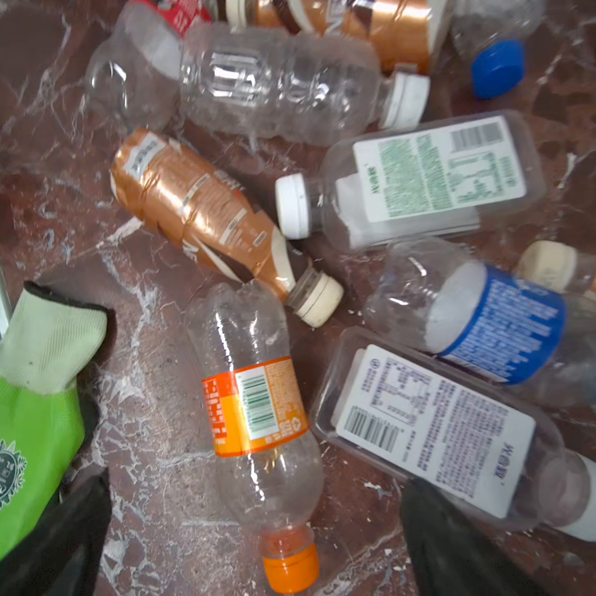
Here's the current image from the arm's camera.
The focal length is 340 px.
- Which horizontal side of the blue-capped bottle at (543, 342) does the robot's hand occupy in the photo?
a) right
b) left
- b
- so is the blue label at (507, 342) more than 6.9 centimetres from the fingertips in a straight line or what?
a) No
b) Yes
- b
- Would a 10 centimetres forward shift leave the gripper's fingertips beyond the blue-capped bottle?
a) No
b) Yes
- b
